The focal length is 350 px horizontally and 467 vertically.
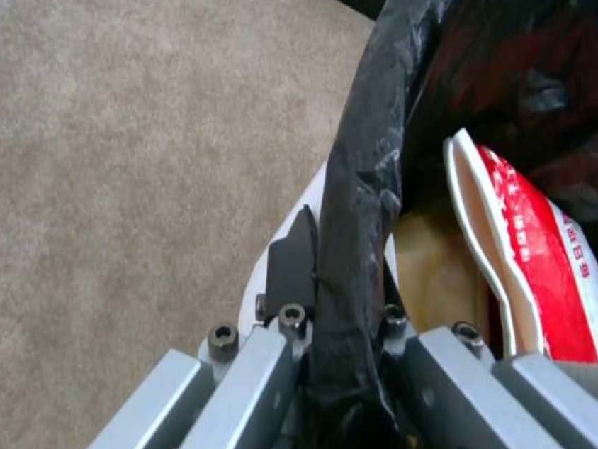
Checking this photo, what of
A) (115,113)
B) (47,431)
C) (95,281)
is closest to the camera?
(47,431)

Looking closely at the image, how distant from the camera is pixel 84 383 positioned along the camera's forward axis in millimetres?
384

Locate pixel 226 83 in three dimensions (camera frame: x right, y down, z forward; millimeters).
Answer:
(-133, -192, 627)

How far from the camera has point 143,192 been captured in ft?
1.620

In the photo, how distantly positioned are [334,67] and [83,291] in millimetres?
577

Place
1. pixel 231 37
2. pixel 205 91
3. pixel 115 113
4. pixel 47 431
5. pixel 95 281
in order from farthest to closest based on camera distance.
1. pixel 231 37
2. pixel 205 91
3. pixel 115 113
4. pixel 95 281
5. pixel 47 431

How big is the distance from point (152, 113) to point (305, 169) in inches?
10.40

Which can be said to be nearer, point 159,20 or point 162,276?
point 162,276

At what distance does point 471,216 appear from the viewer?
18.4 cm

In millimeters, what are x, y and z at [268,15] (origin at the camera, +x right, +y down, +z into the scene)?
(-65, -333, 739)

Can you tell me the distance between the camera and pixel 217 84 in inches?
24.40

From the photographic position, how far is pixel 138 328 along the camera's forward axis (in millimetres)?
427

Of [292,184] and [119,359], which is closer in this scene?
[119,359]

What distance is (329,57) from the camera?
0.761 meters

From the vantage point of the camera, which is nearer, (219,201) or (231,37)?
(219,201)

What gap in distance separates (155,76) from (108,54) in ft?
0.256

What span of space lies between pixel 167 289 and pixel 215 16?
17.11 inches

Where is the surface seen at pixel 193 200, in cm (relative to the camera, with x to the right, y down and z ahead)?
(-16.0, -2.7, 51.8)

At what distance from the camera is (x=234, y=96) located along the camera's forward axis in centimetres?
62.2

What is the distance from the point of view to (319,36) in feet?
2.547

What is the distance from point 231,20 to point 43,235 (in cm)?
45.6

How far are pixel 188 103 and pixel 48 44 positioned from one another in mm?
219

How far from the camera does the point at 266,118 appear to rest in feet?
2.074
